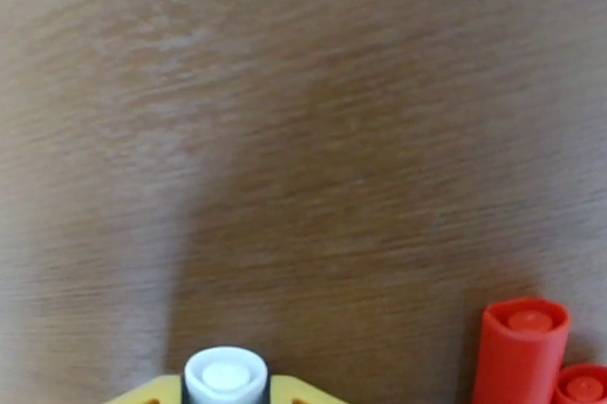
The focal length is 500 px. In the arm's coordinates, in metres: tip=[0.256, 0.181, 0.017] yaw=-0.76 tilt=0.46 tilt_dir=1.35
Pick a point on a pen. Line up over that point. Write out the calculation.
Pen: pixel (225, 378)
Spot straight below the gripper: (250, 386)
Gap right in the picture ≈ -0.002 m
Gap up in the picture ≈ 0.009 m
Picture right, in the arm's axes = (cos(yaw), sin(yaw)) = (cos(-0.76), sin(-0.76)) = (0.725, -0.689)
Picture up, in the arm's axes = (-sin(yaw), cos(yaw)) = (0.689, 0.725)
Move = gap right * picture right + gap up * picture up = -0.002 * (0.725, -0.689) + 0.009 * (0.689, 0.725) = (0.005, 0.008) m
New position = tip + move = (0.256, 0.181) + (0.005, 0.008) = (0.261, 0.189) m
Distance to move = sqrt(0.005^2 + 0.008^2) = 0.009 m
Lined up before moving (within 0.02 m)? 0.009 < 0.02, so yes
